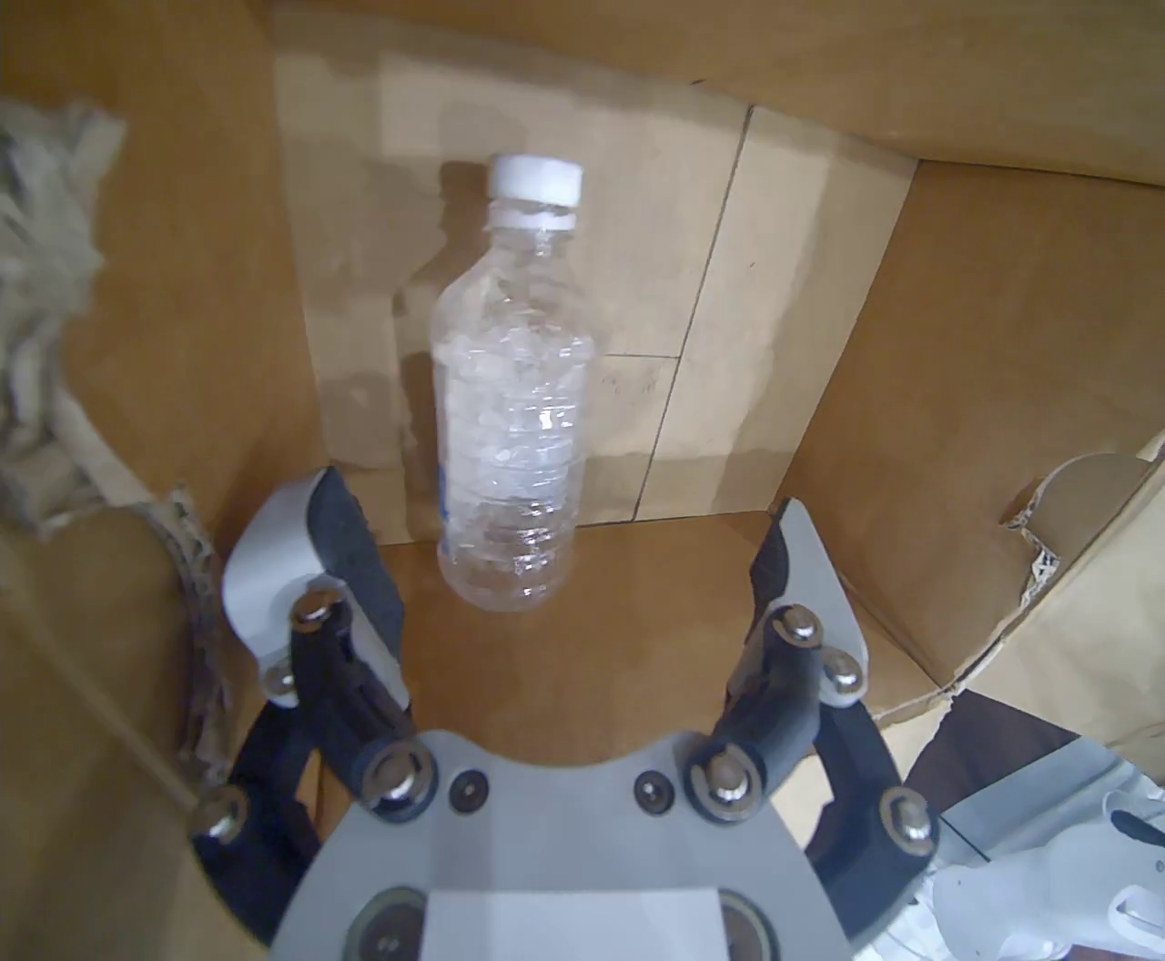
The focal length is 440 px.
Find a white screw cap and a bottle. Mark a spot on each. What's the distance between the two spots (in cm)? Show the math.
White screw cap: pixel (531, 178), depth ≈ 13.3 cm
Bottle: pixel (515, 351), depth ≈ 15.3 cm
Gap across the image ≈ 5.0 cm
Depth gap = 15.3 − 13.3 = 2.0 cm
Distance = √(gap across the image² + depth gap²) = √(5.0² + 2.0²) = 5.4 cm
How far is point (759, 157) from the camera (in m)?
0.186
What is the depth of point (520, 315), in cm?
15.4
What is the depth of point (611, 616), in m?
0.225
